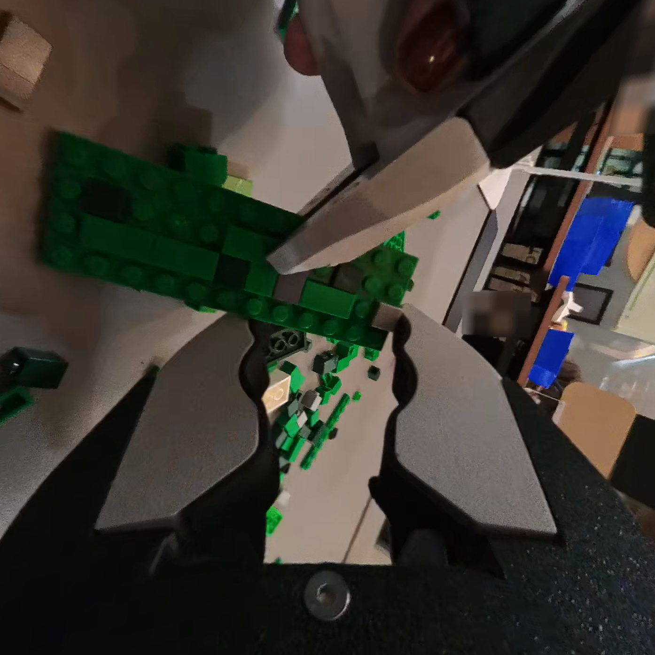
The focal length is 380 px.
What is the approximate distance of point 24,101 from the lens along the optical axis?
82 mm

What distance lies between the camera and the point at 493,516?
2.43 inches

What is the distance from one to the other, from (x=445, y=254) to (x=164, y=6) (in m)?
0.333

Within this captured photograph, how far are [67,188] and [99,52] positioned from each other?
34mm

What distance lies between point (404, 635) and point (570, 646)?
0.020 metres

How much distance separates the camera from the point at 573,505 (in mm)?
63

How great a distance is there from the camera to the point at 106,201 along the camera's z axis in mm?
95

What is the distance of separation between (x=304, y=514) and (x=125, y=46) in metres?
0.317

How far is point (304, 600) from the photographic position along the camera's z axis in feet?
0.159

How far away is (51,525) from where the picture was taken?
0.061m

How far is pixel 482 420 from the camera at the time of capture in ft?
0.262

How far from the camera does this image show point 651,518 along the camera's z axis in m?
3.049

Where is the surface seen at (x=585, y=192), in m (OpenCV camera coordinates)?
(1.051, -0.545, 1.539)

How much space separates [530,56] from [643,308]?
1.306 ft

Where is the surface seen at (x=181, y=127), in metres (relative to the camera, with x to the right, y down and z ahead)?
(-0.044, -0.060, 0.115)

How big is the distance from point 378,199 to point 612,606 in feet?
0.263

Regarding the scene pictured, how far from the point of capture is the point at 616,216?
5.478 feet

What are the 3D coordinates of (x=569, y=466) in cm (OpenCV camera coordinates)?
(4.5, 2.6, 7.0)
